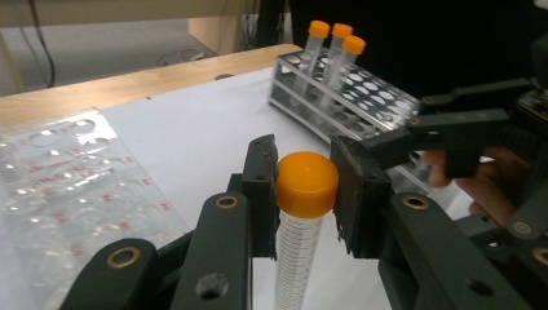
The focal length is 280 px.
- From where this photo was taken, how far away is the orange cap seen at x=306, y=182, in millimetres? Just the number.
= 83
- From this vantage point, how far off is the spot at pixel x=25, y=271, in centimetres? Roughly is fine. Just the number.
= 13
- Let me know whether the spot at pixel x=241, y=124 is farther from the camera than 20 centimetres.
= Yes
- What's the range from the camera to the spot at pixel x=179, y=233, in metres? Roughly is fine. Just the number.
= 0.16
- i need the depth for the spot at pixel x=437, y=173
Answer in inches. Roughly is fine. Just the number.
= 7
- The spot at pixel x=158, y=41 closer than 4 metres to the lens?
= Yes
